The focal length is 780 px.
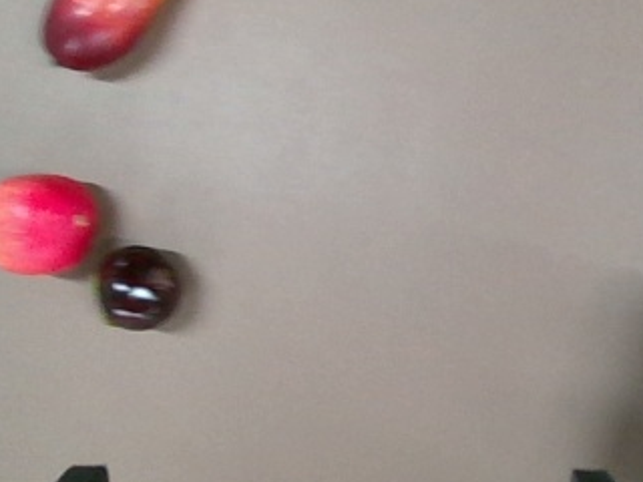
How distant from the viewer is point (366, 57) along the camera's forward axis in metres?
0.56

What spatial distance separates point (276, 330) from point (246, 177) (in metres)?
0.12

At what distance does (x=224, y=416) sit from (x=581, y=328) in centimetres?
27.3

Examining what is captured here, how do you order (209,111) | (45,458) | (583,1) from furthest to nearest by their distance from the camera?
(45,458) > (209,111) > (583,1)

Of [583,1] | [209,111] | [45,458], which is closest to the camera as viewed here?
[583,1]

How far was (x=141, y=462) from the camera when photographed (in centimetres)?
61.6

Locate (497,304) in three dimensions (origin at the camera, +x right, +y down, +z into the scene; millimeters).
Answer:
(127, 45, 554)

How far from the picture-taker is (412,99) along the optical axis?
55.8cm

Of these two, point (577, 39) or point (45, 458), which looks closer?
point (577, 39)

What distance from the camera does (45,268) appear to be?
568 mm

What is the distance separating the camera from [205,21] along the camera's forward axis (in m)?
0.59

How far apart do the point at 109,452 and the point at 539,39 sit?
44.9 centimetres

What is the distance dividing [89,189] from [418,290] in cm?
26.3

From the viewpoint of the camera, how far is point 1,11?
621 millimetres

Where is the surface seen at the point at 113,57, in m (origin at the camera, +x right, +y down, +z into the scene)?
(-0.149, -0.133, 0.573)

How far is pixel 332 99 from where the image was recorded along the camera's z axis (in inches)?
22.46

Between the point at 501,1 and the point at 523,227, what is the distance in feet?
0.54

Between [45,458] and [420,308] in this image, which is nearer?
[420,308]

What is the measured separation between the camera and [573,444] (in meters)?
0.55

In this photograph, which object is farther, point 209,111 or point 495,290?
point 209,111

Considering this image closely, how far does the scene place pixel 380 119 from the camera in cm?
56.4

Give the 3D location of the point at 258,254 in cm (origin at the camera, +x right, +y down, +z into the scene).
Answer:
(-4.6, 0.9, 58.8)

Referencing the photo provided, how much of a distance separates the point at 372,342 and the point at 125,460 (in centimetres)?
21.5
